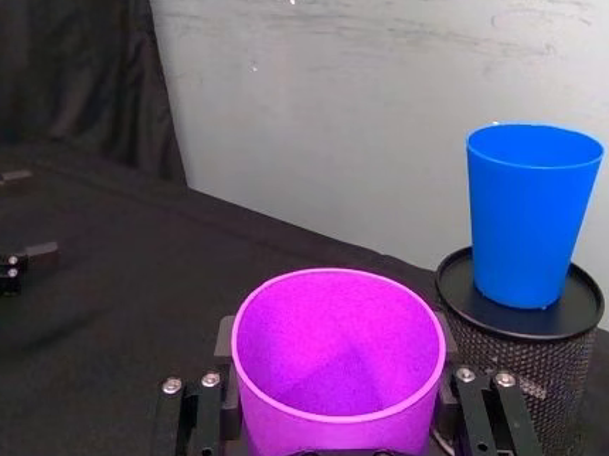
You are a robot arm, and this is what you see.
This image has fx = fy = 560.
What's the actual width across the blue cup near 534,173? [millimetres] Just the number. 51
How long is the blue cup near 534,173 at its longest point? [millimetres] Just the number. 98
